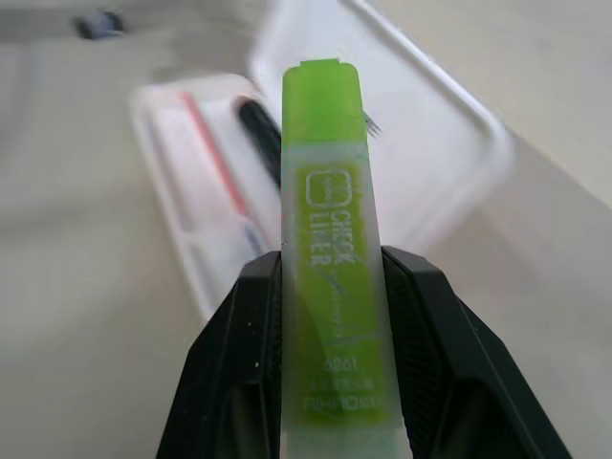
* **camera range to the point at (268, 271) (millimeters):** 82
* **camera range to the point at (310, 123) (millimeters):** 107
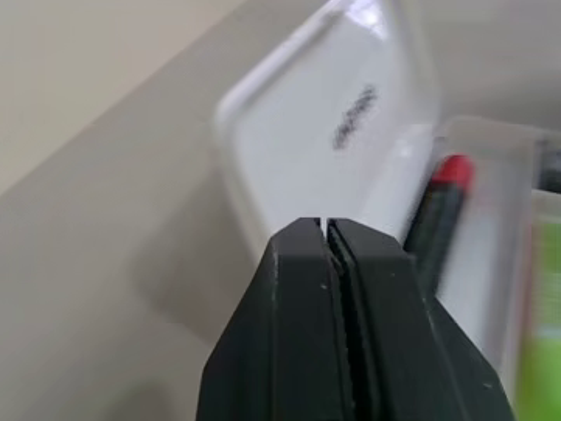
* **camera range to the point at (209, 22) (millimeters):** 491
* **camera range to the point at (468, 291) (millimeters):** 237
